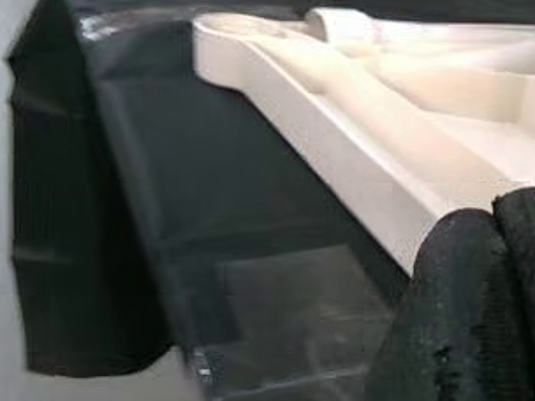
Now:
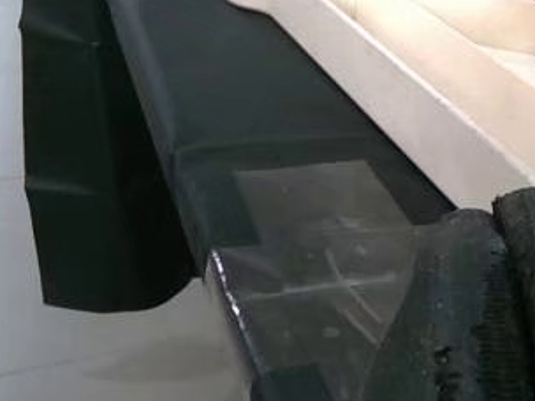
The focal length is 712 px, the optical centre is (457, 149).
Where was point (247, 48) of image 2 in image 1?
[230, 134]
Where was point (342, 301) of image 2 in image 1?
[321, 396]
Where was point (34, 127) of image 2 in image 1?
[21, 203]
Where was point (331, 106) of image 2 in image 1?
[312, 190]
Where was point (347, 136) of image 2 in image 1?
[319, 222]
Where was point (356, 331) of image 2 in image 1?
out of view
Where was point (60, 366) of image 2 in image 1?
out of view
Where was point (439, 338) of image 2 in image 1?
on the gripper
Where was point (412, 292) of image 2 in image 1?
on the gripper
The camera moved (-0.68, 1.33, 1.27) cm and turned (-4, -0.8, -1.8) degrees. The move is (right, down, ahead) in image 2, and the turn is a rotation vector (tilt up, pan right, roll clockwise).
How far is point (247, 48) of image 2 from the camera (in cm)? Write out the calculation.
Match in image 1: (230, 134)
Lens distortion: small
Corrected for the turn = (230, 134) rotated by (4, 0.8, 1.8) degrees = (241, 77)
Disparity in y = 77 - 48 = 29 px
Pixels from centre = 77 - 149 = -72 px
Depth = (focal length × move down - pixels from centre × move ahead) / disparity = (712 × 1.33 - (-72) × 1.27) / 29 = (946.96 - (-91.44)) / 29 = 1038.4 / 29 = 35.8 cm
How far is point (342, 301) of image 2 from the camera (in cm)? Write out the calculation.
Match in image 1: (321, 396)
Lens distortion: small
Corrected for the turn = (321, 396) rotated by (4, 0.8, 1.8) degrees = (327, 337)
Disparity in y = 337 - 301 = 36 px
Pixels from centre = 337 - 149 = 188 px
Depth = (focal length × move down - pixels from centre × move ahead) / disparity = (712 × 1.33 - 188 × 1.27) / 36 = (946.96 - 238.76) / 36 = 708.2 / 36 = 19.7 cm
